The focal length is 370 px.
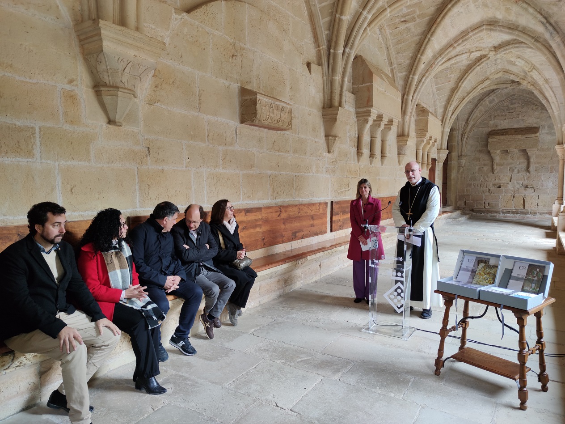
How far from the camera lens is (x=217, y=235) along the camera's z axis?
11.2ft

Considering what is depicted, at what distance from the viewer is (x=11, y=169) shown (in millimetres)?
2264

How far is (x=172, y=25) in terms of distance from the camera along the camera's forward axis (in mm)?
3223

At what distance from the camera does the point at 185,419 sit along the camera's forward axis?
1.99 m

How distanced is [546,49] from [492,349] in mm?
6735

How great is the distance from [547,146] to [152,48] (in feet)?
46.3

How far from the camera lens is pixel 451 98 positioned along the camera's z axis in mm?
10234

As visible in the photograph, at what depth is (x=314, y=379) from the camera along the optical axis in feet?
7.87

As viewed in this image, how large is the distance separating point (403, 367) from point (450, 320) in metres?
1.19

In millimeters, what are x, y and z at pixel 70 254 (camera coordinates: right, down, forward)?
(-1226, 245, 2162)

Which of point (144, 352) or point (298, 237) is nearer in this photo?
point (144, 352)

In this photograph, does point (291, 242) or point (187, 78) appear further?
point (291, 242)

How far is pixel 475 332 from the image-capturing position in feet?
10.3

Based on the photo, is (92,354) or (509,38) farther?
(509,38)

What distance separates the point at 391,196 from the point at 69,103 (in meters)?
6.59

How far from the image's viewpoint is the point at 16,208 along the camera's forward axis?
7.54 feet

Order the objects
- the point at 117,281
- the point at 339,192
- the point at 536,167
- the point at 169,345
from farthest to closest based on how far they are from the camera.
the point at 536,167 → the point at 339,192 → the point at 169,345 → the point at 117,281

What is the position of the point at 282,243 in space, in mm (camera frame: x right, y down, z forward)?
(3, 409, 4840)

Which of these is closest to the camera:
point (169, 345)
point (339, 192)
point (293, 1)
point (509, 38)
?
point (169, 345)

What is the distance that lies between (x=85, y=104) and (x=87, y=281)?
1.24m

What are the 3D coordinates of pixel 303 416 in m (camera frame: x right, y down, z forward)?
(0.11, 1.10, 2.01)

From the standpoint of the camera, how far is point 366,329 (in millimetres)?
3242

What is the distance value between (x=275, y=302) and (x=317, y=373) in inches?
61.9
